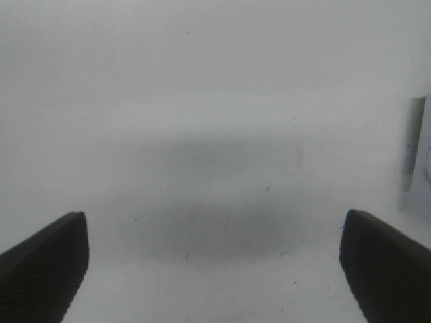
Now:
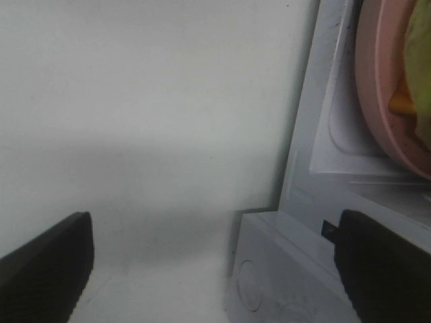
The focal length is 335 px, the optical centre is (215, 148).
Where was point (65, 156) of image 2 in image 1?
[240, 32]
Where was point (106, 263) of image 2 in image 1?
[282, 147]
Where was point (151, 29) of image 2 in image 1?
out of view
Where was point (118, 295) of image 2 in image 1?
[295, 181]
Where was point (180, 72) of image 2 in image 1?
out of view
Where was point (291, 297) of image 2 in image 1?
out of view
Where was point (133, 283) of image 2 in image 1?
[309, 169]
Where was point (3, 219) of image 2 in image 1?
[191, 99]
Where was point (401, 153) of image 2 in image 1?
out of view
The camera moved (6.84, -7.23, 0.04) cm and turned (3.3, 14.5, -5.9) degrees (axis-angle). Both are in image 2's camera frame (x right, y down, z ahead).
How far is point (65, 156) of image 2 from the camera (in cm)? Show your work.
Match in image 1: (240, 32)
Lens distortion: small
With the camera's turn undone = (240, 32) rotated by (-3.3, -14.5, 5.9) degrees = (166, 51)
Parallax in y = 51 − 156 = -105 px
Pixels from centre = 51 − 148 = -97 px
Depth = (focal length × move down − pixels from centre × move ahead) ÷ parallax = (335 × (-7.23) − (-97) × 0.04) ÷ (-105) = (-2422.05 − (-3.88)) ÷ (-105) = -2418.17 ÷ (-105) = 23.0 cm
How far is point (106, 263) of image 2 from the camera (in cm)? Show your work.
Match in image 1: (282, 147)
Lens distortion: small
With the camera's turn undone = (282, 147) rotated by (-3.3, -14.5, 5.9) degrees = (195, 169)
Parallax in y = 169 − 263 = -94 px
Pixels from centre = 169 − 148 = 21 px
Depth = (focal length × move down − pixels from centre × move ahead) ÷ parallax = (335 × (-7.23) − 21 × 0.04) ÷ (-94) = (-2422.05 − 0.84) ÷ (-94) = -2422.89 ÷ (-94) = 25.8 cm
